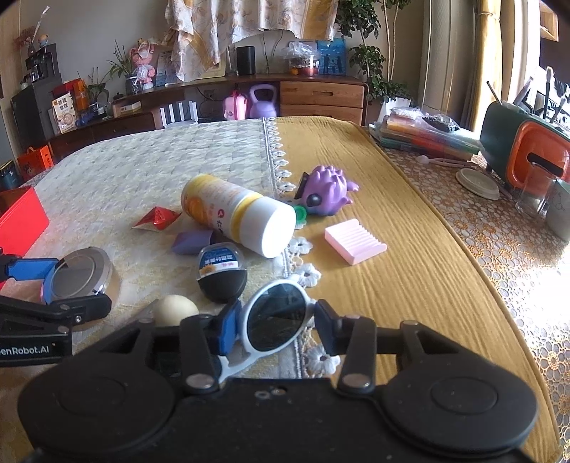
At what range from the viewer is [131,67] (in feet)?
4.70

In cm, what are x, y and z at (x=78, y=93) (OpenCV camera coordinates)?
(-171.9, -127.7, 149.5)

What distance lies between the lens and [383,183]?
0.32m

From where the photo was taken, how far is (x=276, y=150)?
39.8cm

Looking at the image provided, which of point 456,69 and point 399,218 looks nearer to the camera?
point 399,218

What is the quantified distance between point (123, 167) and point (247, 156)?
0.22 metres

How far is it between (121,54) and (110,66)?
151 mm

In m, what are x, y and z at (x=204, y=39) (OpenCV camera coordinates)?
(-0.496, -1.340, 1.318)

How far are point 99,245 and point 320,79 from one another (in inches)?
60.33

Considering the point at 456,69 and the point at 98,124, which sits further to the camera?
the point at 98,124

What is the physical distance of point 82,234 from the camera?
252 mm

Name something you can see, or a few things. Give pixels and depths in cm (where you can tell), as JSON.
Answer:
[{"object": "green cap", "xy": [301, 216]}, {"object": "fallen bottle", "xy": [239, 216], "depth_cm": 20.2}, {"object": "white sunglasses", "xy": [276, 315], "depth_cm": 12.9}]

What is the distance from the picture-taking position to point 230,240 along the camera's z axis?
0.750 feet

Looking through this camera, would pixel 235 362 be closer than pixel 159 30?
Yes

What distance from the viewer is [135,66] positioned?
1419 mm

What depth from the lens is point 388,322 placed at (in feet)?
0.56

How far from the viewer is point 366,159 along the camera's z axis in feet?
1.26

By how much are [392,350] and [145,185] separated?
35.4cm
